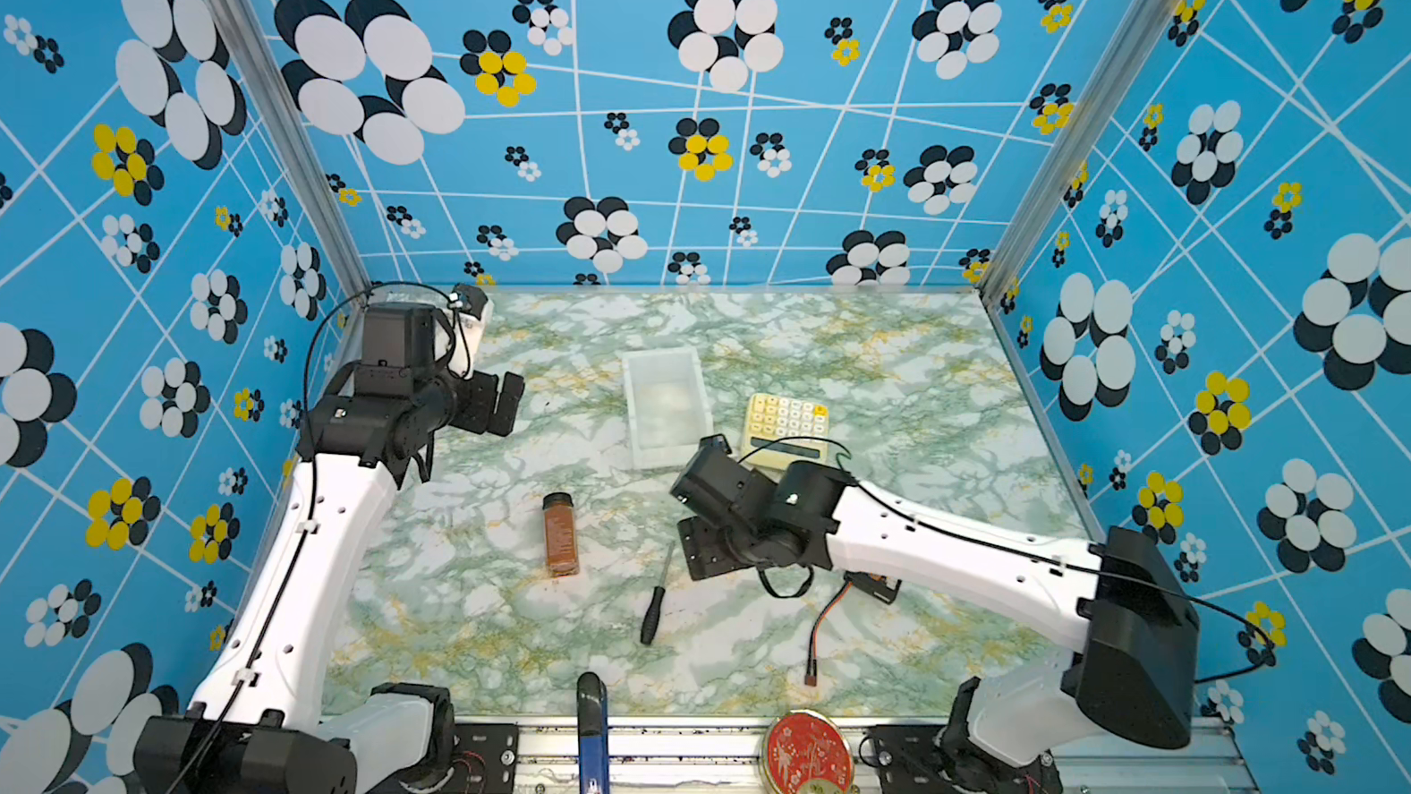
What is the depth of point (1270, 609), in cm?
72.0
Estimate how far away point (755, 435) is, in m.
1.00
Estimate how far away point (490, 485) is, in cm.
98.2
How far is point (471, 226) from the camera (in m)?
1.17
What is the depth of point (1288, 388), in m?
0.70
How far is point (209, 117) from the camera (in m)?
0.84
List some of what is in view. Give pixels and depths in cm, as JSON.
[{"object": "brown spice bottle", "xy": [560, 516], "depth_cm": 91.0}, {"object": "blue black utility knife", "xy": [591, 695], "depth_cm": 75.9}, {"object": "red round tin", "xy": [809, 758], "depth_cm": 71.8}]
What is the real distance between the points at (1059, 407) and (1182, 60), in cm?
51.4
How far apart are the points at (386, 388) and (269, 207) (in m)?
0.59
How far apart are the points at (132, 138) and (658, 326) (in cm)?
76.8
